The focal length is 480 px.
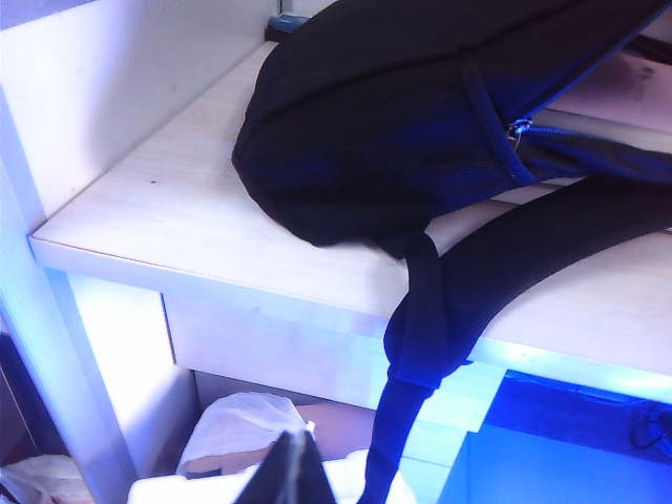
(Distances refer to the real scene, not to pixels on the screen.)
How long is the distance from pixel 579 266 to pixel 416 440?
1.247ft

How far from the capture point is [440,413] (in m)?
0.578

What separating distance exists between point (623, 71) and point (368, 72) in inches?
9.15

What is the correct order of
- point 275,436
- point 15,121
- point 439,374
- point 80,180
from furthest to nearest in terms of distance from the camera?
point 275,436 > point 80,180 > point 15,121 > point 439,374

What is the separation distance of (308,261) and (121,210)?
15.2 cm

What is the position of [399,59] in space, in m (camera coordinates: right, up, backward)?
(0.037, 0.130, -0.320)

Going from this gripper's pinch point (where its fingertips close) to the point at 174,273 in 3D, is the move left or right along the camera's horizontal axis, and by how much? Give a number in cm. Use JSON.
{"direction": "left", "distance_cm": 10.5}

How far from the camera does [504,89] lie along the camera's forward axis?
0.290 meters

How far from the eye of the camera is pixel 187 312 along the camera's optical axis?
0.550 metres

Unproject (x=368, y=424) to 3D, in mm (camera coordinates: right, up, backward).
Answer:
(29, -215, -597)

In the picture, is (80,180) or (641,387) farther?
(80,180)

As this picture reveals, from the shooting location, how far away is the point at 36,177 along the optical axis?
0.335 metres

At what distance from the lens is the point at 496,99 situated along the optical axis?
29.3cm

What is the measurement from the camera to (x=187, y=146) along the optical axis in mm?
452

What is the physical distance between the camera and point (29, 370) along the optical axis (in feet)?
1.248

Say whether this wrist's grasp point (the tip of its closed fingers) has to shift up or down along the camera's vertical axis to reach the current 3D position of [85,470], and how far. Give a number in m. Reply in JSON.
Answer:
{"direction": "down", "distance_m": 0.177}

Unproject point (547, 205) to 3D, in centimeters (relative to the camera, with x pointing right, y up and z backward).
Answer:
(14.7, 3.5, -34.6)

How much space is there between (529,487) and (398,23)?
129.4cm

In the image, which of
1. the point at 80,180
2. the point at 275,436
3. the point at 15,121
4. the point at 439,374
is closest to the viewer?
the point at 439,374

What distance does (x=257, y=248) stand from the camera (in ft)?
1.136

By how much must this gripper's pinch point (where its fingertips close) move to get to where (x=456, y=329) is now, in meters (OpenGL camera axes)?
(0.078, -0.009, -0.199)

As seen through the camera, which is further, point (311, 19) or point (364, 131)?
point (311, 19)

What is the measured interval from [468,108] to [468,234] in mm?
91

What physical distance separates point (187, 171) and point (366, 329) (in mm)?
221

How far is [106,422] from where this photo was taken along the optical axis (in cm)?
47.9

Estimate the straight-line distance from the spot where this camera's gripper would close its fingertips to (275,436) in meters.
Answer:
0.497
